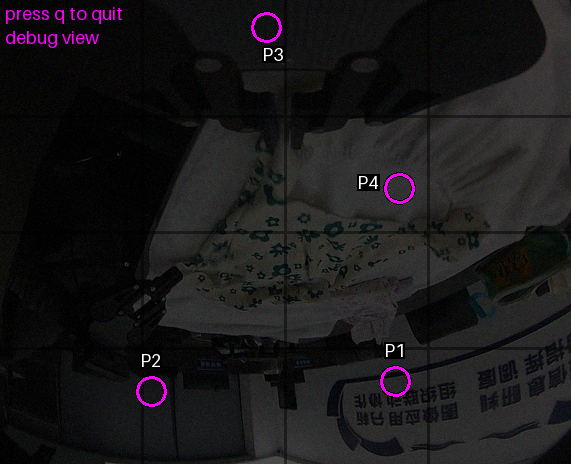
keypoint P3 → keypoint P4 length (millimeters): 262
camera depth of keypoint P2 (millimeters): 3008
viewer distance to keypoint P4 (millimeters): 273
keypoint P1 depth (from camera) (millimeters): 2341
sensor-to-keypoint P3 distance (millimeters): 46
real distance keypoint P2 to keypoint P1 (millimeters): 3531
